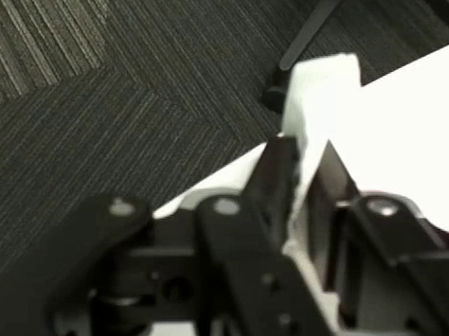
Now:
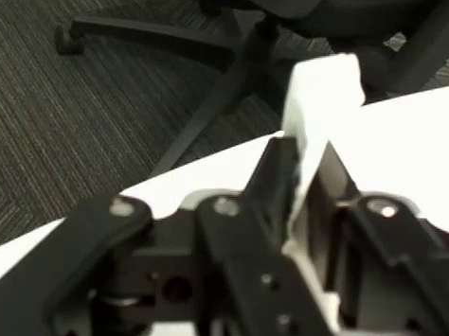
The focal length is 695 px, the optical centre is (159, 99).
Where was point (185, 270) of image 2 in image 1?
on the gripper
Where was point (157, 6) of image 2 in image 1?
out of view
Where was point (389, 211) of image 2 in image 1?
on the gripper
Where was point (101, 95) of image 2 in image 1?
out of view
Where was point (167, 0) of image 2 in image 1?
out of view
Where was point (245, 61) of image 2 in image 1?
out of view
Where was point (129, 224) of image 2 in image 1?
on the gripper
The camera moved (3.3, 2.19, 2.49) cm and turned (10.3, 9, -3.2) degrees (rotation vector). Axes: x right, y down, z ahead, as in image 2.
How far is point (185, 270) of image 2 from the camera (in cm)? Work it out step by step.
Match in image 1: it moves with the camera, so can't triangulate
Depth ≈ 11.6 cm
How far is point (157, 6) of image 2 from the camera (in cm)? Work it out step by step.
Match in image 1: out of view, so can't triangulate
Depth ≈ 155.9 cm
